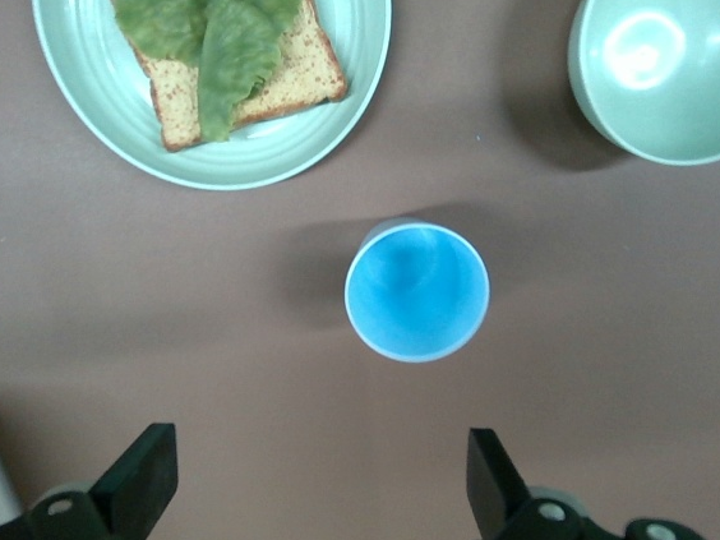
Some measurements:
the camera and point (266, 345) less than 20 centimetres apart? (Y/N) N
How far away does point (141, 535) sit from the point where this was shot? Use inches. Approximately 5.0 inches.
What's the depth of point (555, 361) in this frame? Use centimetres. Approximately 37.3 centimetres.
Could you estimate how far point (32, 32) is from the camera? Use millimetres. The depth is 293 millimetres.
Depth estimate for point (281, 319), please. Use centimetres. I'd say 35.2 centimetres.
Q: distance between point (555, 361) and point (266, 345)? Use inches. Just about 8.5 inches.
